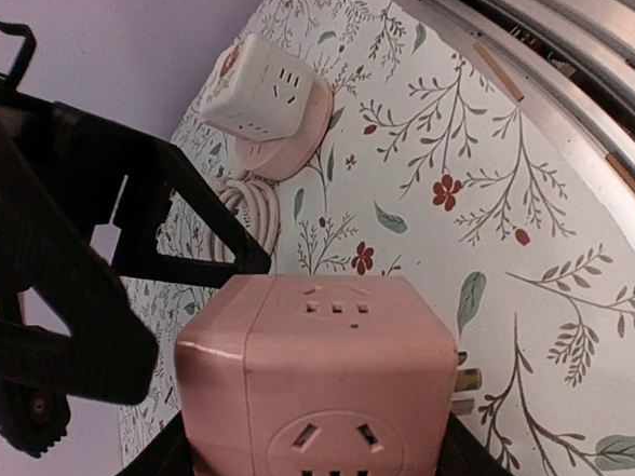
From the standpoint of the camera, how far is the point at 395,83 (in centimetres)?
22.8

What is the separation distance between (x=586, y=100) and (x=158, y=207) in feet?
0.700

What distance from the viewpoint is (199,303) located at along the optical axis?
36.7 cm

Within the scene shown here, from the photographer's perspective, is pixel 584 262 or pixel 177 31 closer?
pixel 584 262

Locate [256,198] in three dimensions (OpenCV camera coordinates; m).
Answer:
(-0.051, -0.033, 0.303)

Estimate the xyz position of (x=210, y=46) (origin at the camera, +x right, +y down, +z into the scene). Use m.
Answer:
(-0.192, -0.343, 0.582)

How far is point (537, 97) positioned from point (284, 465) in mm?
202

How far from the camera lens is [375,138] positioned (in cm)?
23.1

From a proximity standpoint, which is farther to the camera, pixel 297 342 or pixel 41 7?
pixel 41 7

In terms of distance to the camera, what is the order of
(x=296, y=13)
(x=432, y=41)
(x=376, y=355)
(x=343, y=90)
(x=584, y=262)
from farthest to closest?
(x=296, y=13)
(x=343, y=90)
(x=432, y=41)
(x=584, y=262)
(x=376, y=355)

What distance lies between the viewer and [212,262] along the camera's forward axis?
0.505 feet

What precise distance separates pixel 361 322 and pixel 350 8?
31.8 cm

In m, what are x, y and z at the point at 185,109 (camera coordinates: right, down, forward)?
(-0.264, -0.256, 0.674)

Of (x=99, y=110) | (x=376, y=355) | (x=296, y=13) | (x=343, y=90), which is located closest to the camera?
(x=376, y=355)

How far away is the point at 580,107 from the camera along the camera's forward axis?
0.470 feet

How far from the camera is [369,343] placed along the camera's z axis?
68mm

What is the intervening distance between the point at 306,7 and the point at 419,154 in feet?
0.916

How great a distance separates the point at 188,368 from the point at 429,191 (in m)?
0.159

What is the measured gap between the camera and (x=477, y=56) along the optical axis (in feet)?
0.654

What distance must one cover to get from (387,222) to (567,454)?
15.1cm

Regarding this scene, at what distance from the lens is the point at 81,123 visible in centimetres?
10.6

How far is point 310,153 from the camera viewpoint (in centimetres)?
27.5

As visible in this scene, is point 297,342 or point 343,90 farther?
point 343,90
